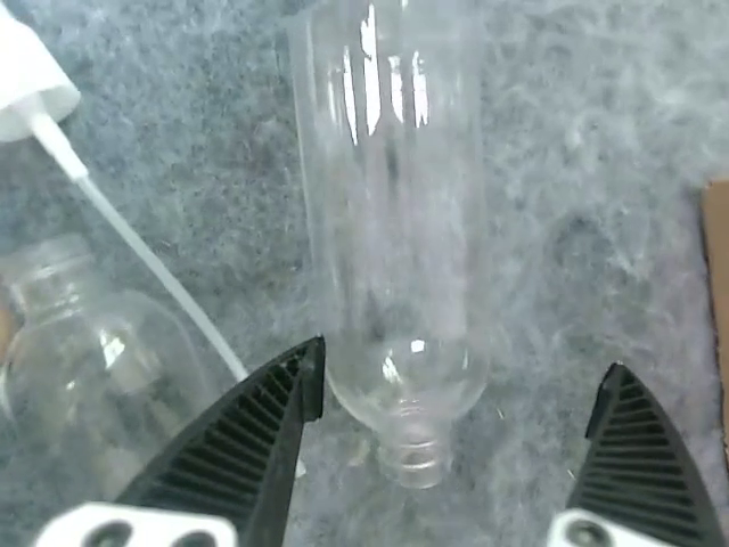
lens-to-pixel (64, 318) distance: 13.8 cm
pixel (410, 500) camera distance: 16.0 cm
which nearer pixel (638, 501) vs pixel (47, 31): Pixel (638, 501)
pixel (694, 49) z-depth: 15.4 cm
straight-line distance pixel (497, 176) to pixel (64, 318): 12.6 cm
